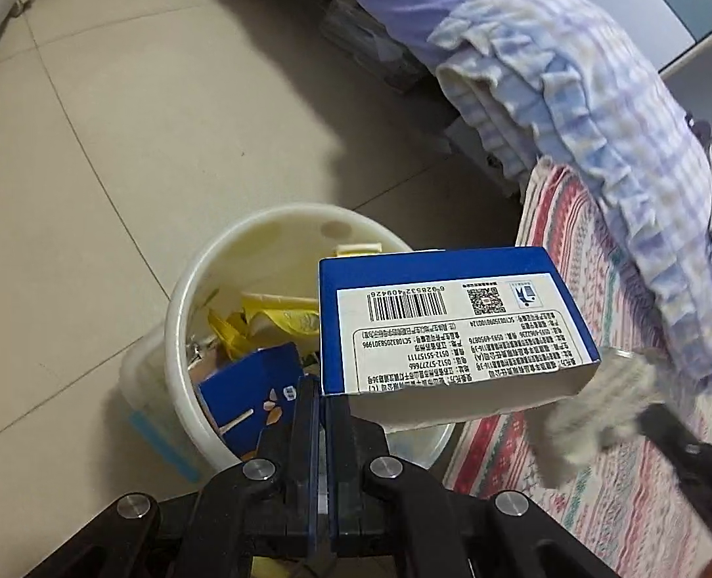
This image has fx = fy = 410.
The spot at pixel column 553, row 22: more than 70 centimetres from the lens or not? Nope
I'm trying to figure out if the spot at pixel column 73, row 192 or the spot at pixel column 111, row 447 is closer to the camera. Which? The spot at pixel column 111, row 447
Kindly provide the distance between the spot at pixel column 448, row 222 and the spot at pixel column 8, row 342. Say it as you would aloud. Eighty centimetres
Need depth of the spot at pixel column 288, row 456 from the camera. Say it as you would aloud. Nine centimetres
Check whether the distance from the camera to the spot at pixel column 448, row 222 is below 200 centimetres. Yep
